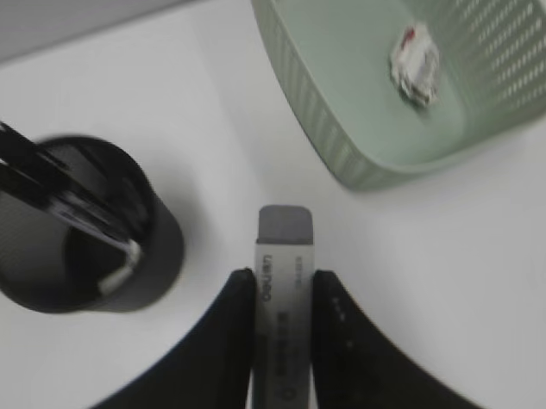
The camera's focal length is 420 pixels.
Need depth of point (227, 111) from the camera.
Somewhere near 31.5 cm.
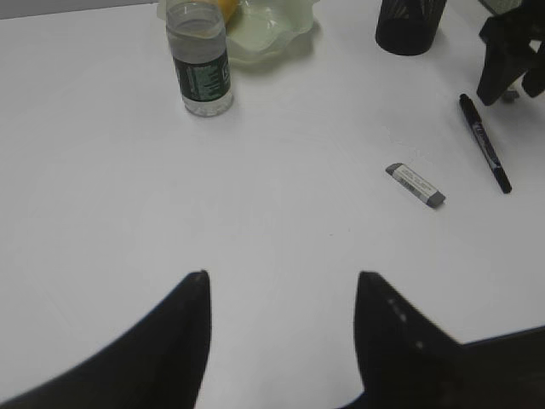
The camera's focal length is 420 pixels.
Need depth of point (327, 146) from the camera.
Somewhere near 46.3 cm.
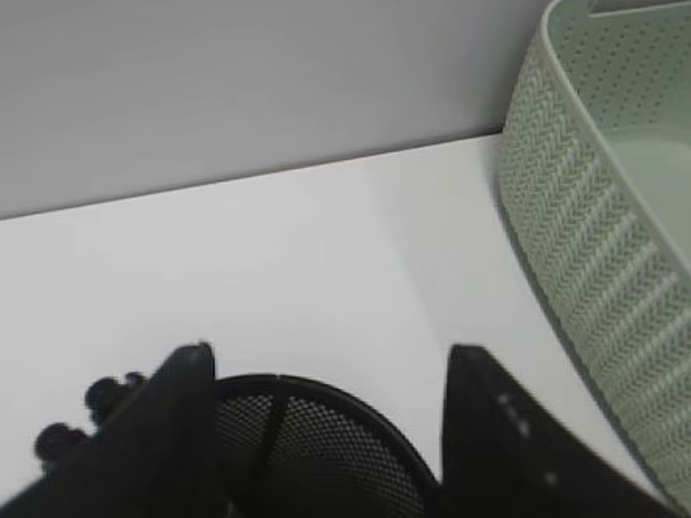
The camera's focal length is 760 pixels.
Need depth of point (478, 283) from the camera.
Somewhere near 32.2 cm.
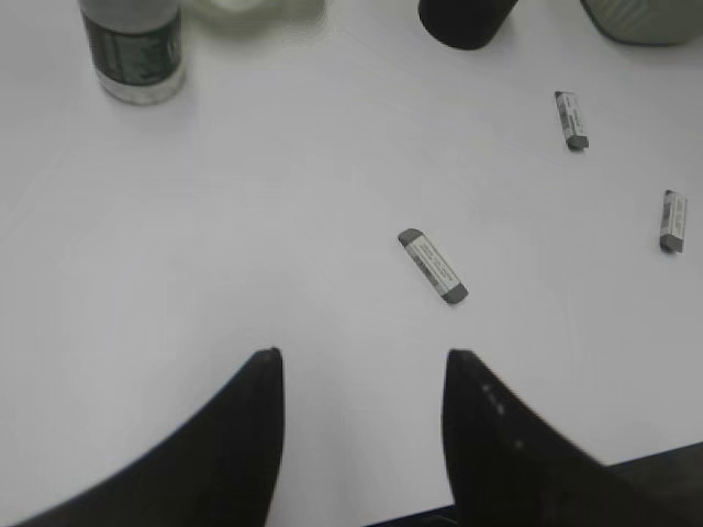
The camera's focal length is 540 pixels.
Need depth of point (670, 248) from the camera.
Somewhere near 46.2 cm.
